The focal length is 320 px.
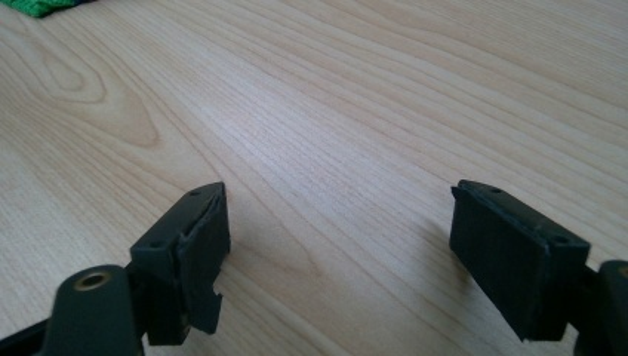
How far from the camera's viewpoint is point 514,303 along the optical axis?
0.224ft

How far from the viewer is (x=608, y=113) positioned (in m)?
0.135

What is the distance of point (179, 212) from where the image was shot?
7.4cm

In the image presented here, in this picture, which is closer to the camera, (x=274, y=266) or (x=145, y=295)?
(x=145, y=295)

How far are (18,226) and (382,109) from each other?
14.1 cm

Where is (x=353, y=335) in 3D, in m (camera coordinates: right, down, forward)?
(0.012, 0.046, 0.094)

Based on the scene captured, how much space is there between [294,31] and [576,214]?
0.141 m

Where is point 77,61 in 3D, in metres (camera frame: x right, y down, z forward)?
(-0.111, -0.054, 0.150)

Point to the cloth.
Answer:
[37, 5]

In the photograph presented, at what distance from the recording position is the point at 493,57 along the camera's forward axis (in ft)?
0.497

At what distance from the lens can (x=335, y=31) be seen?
6.27 inches

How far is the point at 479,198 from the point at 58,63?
0.605 ft

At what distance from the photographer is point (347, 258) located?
0.345 ft

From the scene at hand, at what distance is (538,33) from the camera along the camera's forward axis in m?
0.161

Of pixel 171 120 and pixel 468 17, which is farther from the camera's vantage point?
pixel 468 17

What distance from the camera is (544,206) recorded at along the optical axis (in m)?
0.115

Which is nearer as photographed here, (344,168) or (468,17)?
(344,168)

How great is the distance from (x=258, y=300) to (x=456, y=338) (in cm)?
6.0
